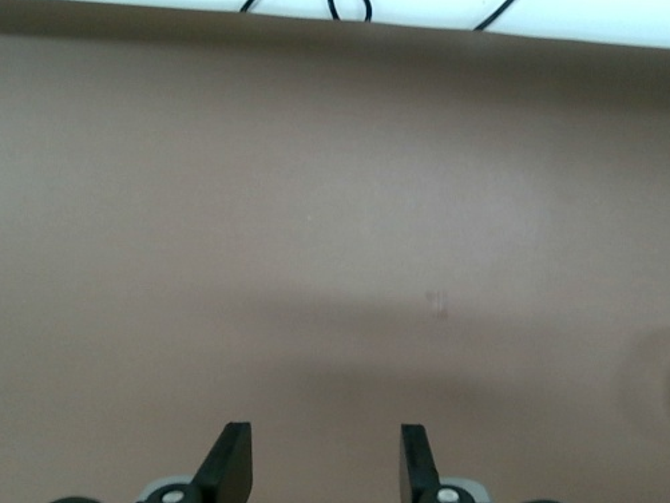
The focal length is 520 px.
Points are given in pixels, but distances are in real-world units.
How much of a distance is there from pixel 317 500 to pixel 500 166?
39.8 cm

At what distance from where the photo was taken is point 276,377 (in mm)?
555

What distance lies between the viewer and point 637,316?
495 mm

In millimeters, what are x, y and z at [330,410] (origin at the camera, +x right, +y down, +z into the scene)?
(-4, 167, 545)

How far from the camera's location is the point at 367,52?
1.766ft

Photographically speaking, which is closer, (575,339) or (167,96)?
(575,339)

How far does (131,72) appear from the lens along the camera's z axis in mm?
582

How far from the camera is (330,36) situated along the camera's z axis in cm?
54.5

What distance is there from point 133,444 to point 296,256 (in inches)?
11.08

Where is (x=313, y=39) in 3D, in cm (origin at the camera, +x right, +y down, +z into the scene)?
(-2.2, -22.4, 54.8)

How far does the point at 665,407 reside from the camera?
0.491 metres

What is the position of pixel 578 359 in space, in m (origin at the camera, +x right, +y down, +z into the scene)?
(0.243, 0.107, 0.504)

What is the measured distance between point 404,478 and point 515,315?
1.330ft

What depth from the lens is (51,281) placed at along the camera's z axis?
59.8 cm

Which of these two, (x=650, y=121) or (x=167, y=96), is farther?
(x=167, y=96)

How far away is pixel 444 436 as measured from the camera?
52.6 centimetres

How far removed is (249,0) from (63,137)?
0.258m

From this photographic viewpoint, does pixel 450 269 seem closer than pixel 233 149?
Yes

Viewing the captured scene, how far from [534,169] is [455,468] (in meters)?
0.315

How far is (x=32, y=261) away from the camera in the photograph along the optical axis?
602 mm

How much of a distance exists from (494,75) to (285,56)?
218 millimetres
